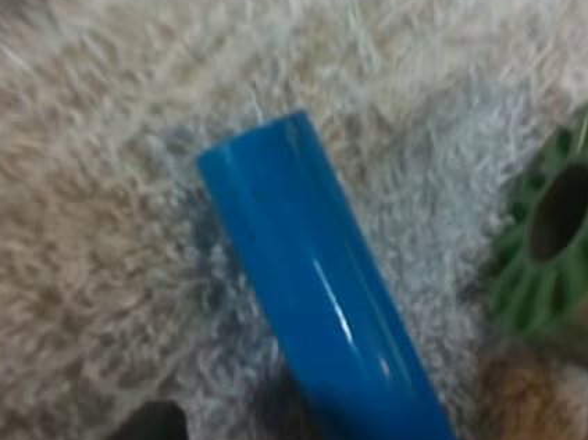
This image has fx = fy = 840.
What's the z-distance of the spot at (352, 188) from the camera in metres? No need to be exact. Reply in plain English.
0.13 m, roughly.
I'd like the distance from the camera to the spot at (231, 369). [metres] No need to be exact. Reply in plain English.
About 0.13 m from the camera.
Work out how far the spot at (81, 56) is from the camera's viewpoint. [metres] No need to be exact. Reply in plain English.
The camera is 0.13 m from the spot at (81, 56).
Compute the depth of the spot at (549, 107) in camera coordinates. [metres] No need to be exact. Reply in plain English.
The camera is 0.14 m from the spot at (549, 107).
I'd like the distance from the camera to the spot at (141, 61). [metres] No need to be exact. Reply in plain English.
Close to 0.13 m.
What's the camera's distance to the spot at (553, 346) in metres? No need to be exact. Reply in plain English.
About 0.11 m from the camera.
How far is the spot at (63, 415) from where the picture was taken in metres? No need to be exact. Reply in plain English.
Its depth is about 0.13 m.
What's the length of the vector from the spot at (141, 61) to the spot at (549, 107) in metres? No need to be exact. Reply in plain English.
approx 0.07 m
